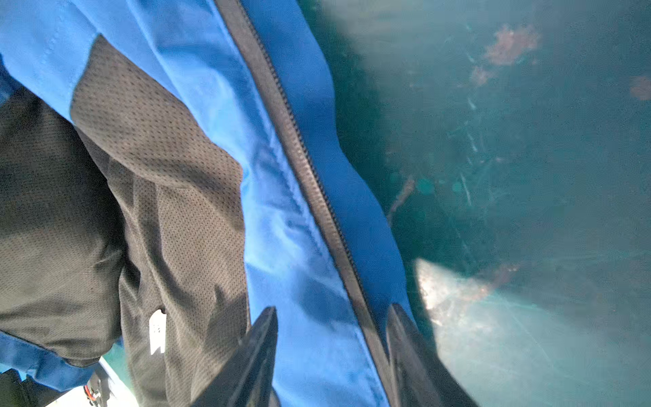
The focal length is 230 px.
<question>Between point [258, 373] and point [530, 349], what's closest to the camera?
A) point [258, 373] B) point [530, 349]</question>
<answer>A</answer>
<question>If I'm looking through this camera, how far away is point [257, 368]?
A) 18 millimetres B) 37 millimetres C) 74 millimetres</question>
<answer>C</answer>
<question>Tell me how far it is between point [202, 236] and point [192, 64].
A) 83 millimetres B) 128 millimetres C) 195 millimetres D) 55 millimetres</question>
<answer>B</answer>
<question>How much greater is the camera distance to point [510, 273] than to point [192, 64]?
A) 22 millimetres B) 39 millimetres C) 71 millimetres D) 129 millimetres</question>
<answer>A</answer>
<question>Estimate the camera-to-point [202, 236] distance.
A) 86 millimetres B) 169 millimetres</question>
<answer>B</answer>
